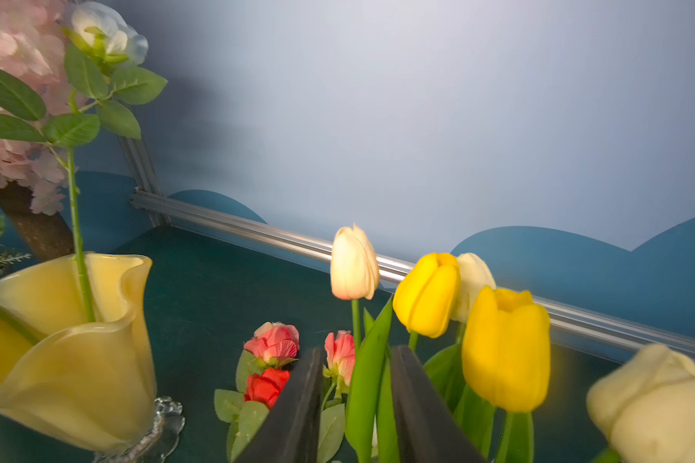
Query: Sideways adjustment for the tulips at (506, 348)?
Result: That's 6.6 centimetres to the right.
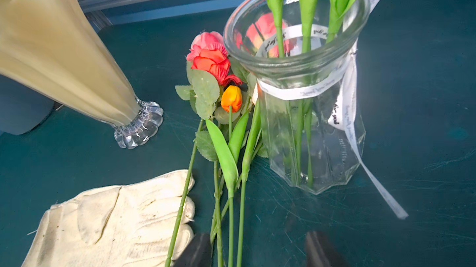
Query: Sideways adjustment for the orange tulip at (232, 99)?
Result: That's 3.5 centimetres to the left.
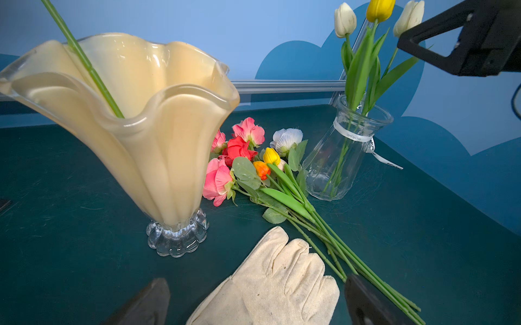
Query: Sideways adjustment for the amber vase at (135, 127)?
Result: That's 6.9 centimetres to the left.
